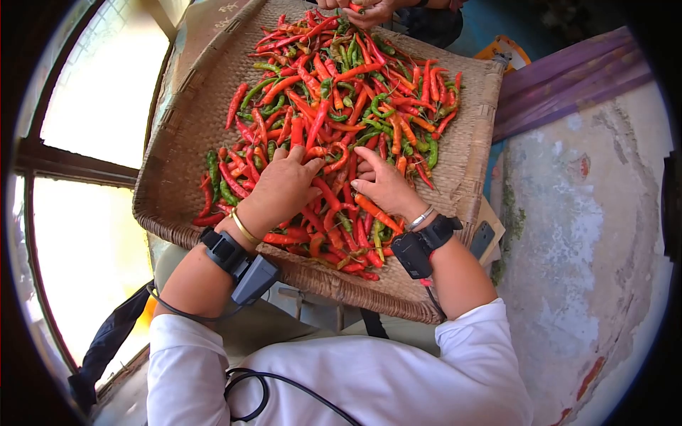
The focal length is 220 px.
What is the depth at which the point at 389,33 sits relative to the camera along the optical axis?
385 mm

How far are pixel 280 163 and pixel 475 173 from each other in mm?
336

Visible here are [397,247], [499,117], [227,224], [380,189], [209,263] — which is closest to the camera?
[209,263]

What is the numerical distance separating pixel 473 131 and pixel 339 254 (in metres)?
0.36

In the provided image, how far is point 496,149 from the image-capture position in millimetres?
648

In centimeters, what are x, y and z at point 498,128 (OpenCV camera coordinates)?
(56.9, -29.5, 63.3)

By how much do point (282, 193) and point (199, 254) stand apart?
0.409ft

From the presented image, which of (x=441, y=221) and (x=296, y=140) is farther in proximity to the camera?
(x=296, y=140)

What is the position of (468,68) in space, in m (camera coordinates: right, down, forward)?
(0.303, -0.343, 0.397)

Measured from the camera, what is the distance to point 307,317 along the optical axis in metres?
0.67

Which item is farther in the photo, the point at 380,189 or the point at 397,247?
the point at 380,189

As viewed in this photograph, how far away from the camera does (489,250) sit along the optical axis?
632mm

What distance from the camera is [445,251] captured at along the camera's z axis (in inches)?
10.92

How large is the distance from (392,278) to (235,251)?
292 mm

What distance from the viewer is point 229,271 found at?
220 millimetres

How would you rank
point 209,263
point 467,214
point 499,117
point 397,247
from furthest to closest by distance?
1. point 499,117
2. point 467,214
3. point 397,247
4. point 209,263

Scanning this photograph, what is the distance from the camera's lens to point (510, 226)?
0.65 metres

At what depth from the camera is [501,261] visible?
70.5cm

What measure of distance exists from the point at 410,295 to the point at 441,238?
0.15 m

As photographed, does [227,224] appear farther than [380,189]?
No

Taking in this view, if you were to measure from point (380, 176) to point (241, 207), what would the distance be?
194 millimetres

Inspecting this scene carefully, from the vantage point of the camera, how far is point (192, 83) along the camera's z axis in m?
0.27

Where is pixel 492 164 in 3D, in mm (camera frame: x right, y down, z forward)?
(540, -157, 665)
